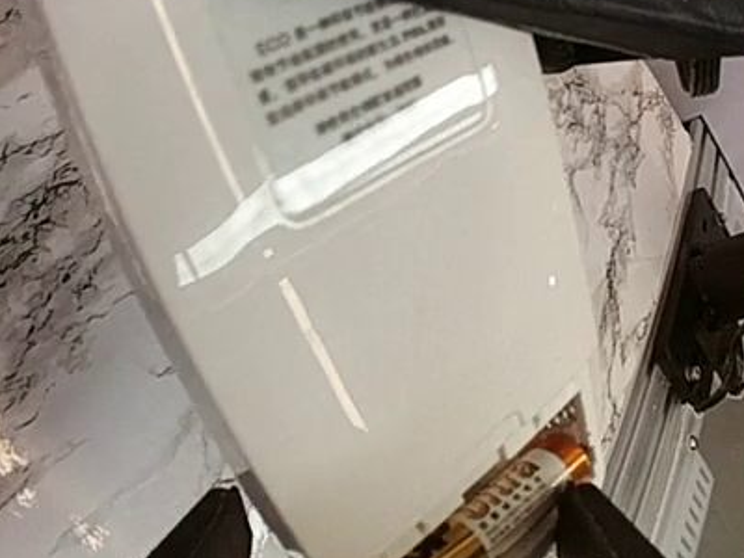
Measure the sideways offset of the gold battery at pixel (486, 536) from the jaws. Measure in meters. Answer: 0.012 right
